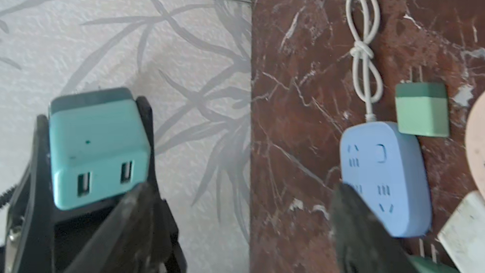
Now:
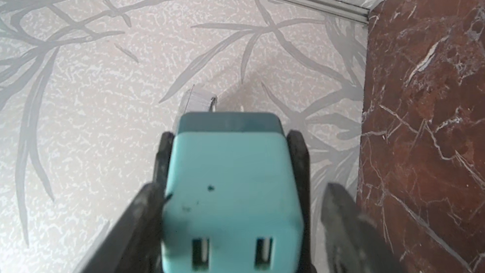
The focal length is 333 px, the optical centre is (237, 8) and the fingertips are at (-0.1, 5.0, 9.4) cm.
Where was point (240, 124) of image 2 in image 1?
[100, 98]
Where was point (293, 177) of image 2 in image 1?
[142, 123]
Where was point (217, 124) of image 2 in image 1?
[83, 101]
